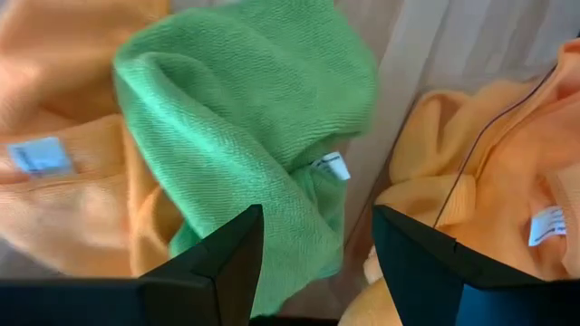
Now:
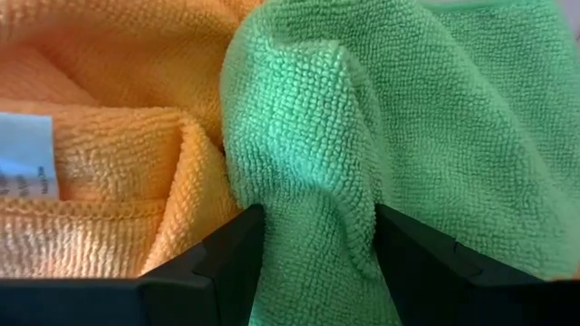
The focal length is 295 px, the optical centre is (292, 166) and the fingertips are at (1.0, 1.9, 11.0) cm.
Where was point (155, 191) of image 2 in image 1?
[118, 159]
